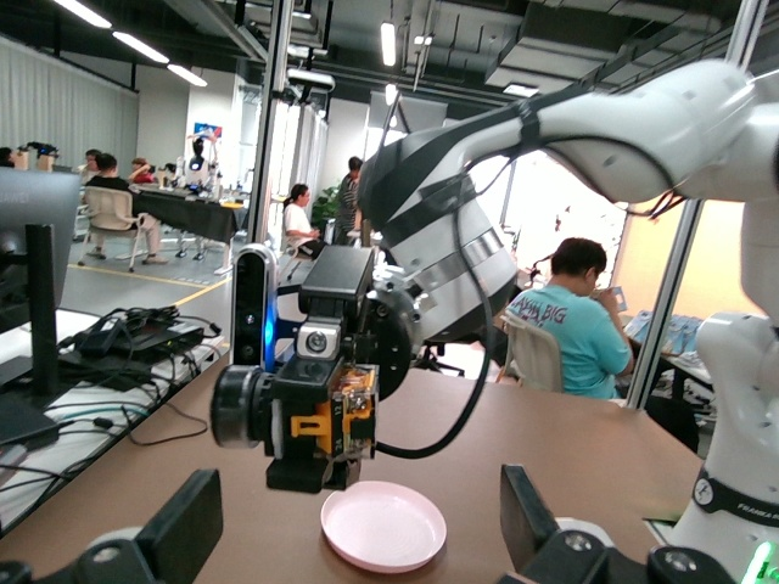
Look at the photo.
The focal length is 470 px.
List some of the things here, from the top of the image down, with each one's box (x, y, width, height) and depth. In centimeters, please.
- black computer monitor: [0, 168, 80, 226]; 96.8 cm
- beige chair: [503, 311, 61, 82]; 201.4 cm
- pink plate: [320, 481, 127, 92]; 70.0 cm

